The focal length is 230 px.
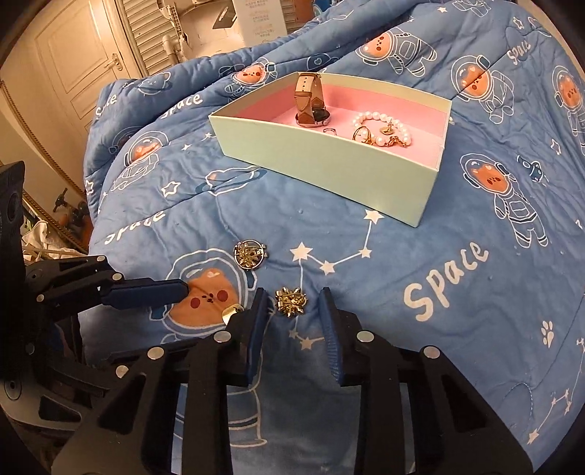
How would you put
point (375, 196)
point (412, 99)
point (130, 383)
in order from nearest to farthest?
point (130, 383) < point (375, 196) < point (412, 99)

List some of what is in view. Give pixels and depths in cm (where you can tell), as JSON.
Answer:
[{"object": "pale green box", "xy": [328, 164], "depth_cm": 14.4}, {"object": "pearl bracelet", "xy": [380, 124]}, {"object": "flat disc", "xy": [230, 312]}, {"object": "brown-strap watch", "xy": [309, 105], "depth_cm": 20.1}, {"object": "white door", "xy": [73, 66]}]

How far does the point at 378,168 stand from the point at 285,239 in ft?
0.24

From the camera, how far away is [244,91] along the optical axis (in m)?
0.28

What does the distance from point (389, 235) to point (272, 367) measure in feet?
0.34

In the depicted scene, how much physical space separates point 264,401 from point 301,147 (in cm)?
15.6

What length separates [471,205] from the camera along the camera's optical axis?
134mm

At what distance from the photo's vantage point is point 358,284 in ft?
0.40

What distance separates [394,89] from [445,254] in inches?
7.25

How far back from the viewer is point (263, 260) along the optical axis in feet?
0.45

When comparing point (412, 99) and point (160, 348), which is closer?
point (160, 348)

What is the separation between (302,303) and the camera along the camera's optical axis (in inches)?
4.67

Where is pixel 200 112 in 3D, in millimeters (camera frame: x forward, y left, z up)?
(274, 133, 179)

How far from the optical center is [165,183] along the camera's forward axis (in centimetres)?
20.1

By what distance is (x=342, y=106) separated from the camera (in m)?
0.25

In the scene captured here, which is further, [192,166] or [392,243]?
[192,166]

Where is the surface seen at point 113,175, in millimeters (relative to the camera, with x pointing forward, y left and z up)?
(246, 264, 88)

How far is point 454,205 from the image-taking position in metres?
0.14
